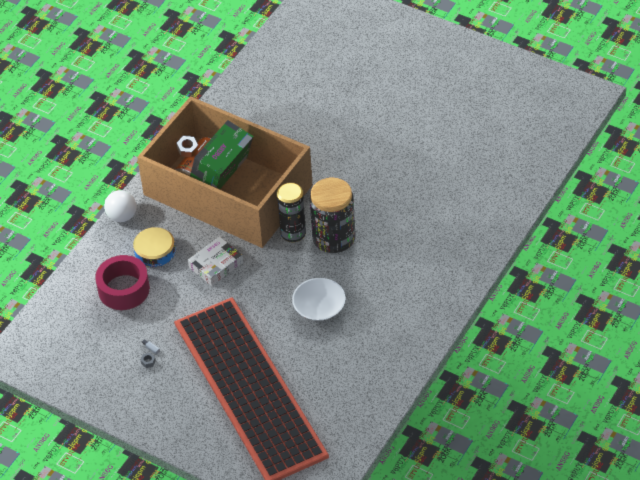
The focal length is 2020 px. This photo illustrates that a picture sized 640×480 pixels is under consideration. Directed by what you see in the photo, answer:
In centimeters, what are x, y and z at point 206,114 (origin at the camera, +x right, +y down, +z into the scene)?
(-24.2, -26.8, 430.1)

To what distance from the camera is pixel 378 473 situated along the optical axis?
464.5cm

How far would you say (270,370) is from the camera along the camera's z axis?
12.987 ft

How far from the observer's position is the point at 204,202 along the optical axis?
4178mm

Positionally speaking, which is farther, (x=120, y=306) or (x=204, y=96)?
(x=204, y=96)

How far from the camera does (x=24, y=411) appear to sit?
15.748 ft

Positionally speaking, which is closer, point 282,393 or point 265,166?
point 282,393

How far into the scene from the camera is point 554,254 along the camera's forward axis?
5.035 metres

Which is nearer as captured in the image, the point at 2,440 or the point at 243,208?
the point at 243,208

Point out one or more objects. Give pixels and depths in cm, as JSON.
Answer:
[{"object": "box", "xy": [215, 261], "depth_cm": 412.9}, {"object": "can", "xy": [154, 247], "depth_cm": 414.9}]

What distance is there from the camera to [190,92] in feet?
17.877

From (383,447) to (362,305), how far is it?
0.345 meters

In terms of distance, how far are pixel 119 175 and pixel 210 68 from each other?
1.452 ft

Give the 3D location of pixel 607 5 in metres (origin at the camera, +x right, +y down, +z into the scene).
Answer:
(0.797, -0.650, 5.593)

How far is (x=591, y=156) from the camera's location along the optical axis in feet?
17.186

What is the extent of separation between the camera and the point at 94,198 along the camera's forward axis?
522.1 centimetres

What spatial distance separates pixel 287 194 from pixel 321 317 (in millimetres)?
261

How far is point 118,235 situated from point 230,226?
0.782 feet
